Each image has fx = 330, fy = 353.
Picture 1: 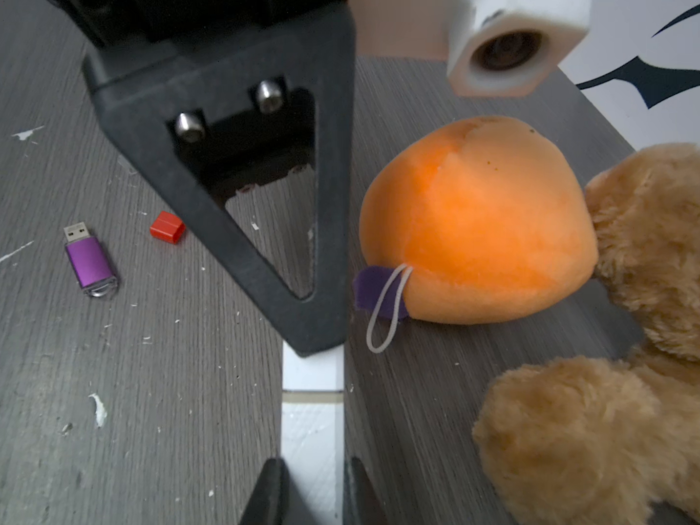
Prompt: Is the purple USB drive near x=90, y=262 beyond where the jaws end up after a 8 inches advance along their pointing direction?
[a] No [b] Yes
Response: [a]

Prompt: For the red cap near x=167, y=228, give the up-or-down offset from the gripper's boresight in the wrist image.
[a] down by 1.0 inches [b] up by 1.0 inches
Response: [b]

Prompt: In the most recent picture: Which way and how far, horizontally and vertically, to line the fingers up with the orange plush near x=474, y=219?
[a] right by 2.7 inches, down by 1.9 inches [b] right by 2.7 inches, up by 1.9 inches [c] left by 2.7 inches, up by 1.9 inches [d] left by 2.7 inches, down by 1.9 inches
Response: [b]

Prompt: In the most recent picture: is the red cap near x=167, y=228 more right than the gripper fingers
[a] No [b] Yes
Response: [a]

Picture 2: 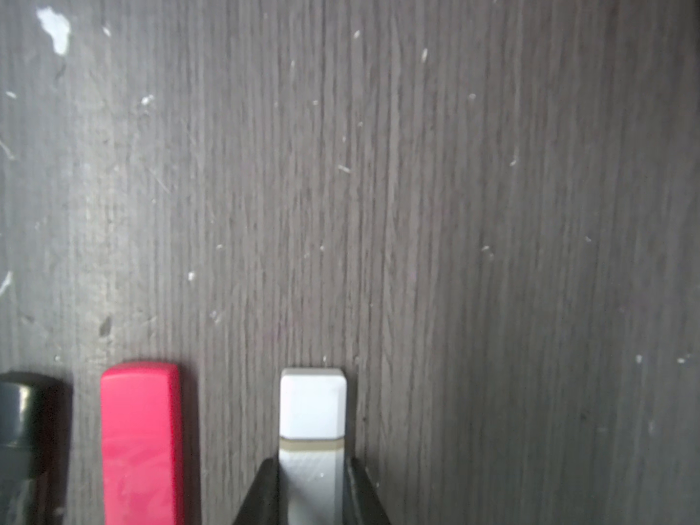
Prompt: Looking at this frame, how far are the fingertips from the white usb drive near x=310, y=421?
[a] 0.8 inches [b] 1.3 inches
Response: [a]

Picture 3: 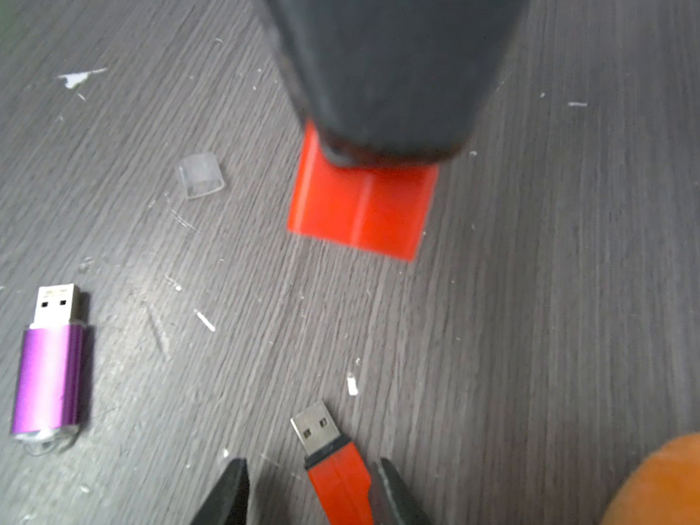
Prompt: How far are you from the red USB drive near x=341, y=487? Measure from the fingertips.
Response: 0.3 inches

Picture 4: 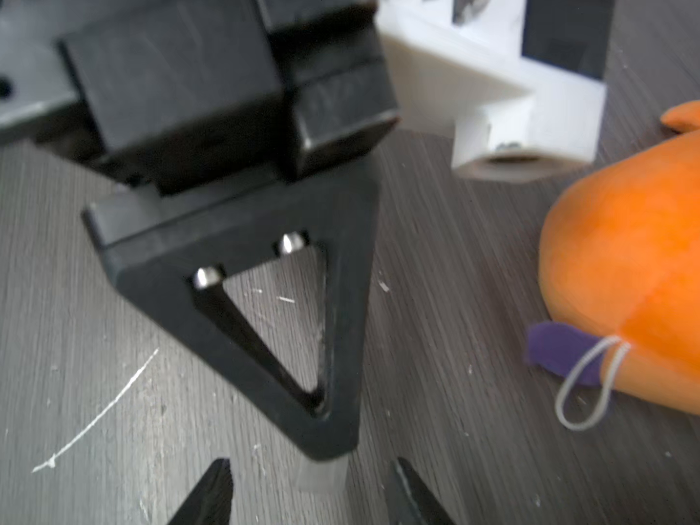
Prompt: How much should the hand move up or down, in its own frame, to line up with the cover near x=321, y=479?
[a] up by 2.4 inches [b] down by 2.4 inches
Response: [b]

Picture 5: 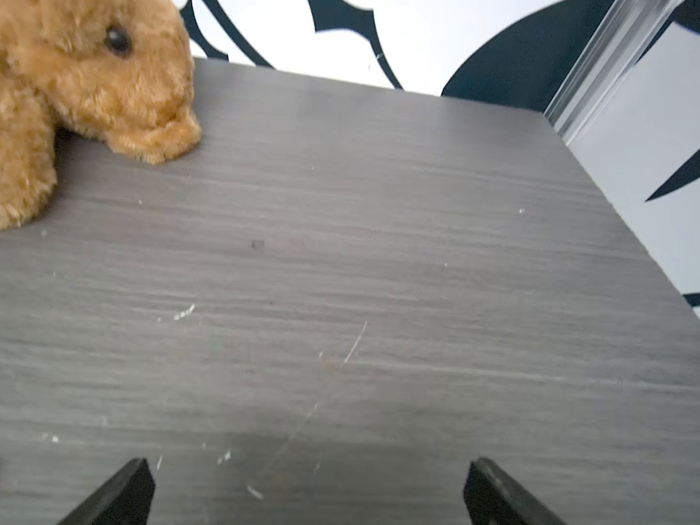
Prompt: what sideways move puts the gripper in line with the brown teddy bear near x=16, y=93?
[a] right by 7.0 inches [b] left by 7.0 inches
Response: [b]

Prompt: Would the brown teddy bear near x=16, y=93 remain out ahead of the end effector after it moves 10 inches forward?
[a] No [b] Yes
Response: [a]

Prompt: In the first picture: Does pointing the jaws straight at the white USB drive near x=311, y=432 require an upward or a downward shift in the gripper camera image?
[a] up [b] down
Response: [a]

